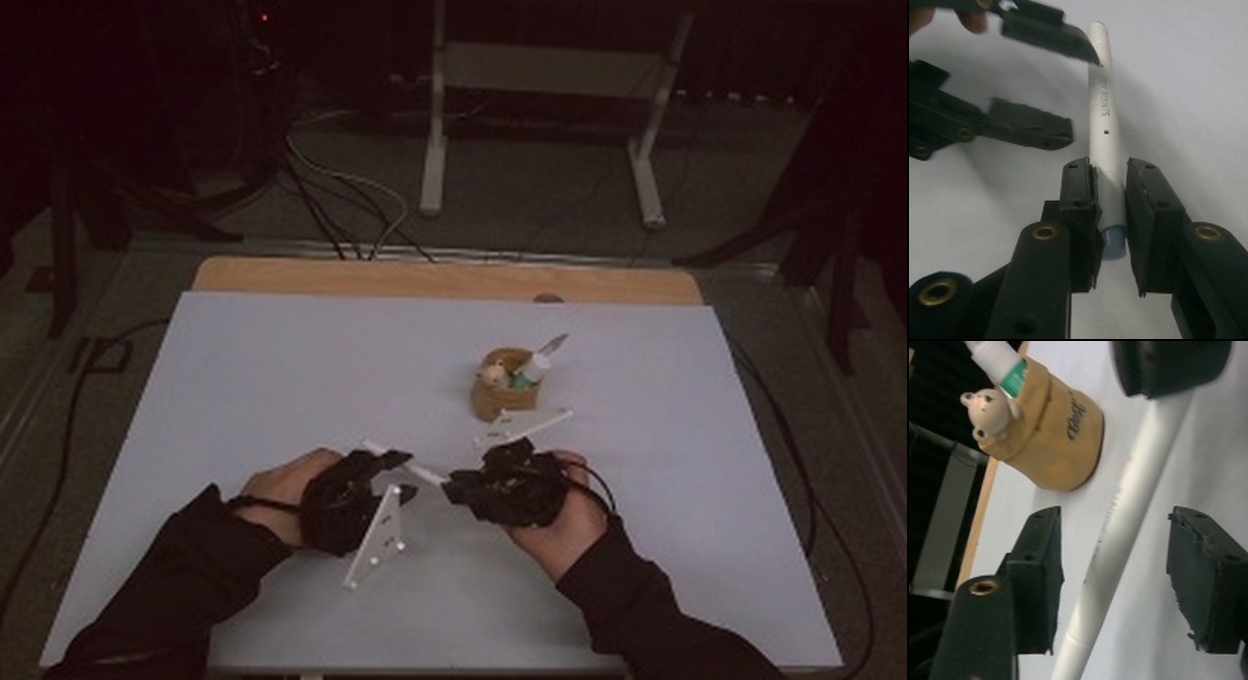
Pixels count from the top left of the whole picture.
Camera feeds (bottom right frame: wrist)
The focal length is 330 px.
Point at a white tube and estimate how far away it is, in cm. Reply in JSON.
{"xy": [998, 360], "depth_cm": 23.0}
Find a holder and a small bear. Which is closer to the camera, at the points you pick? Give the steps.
Holder: pixel (1058, 432), depth ≈ 23.5 cm
Small bear: pixel (988, 413), depth ≈ 20.4 cm
Compare the depths: 20.4 < 23.5
Answer: small bear
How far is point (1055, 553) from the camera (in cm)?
9.8
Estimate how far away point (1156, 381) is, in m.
0.086
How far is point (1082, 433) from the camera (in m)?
0.247
